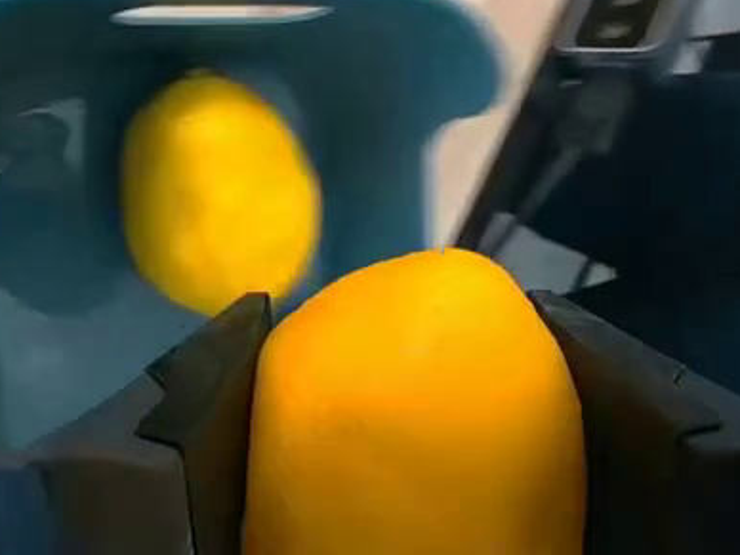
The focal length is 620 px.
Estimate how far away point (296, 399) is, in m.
0.07
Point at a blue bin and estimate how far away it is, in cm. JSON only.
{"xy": [14, 317], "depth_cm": 17.0}
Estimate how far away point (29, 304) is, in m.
0.17
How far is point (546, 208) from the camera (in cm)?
28.4
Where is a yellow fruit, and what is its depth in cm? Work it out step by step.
Position in the image: (220, 187)
Endpoints: (122, 213), (311, 168)
Apparent size = √((311 − 122)² + (213 − 168)²) = 194 px
True size ≈ 5.2 cm
Distance from the camera = focal length × true size ÷ apparent size = 620 × 5.2 ÷ 194 = 16.6 cm
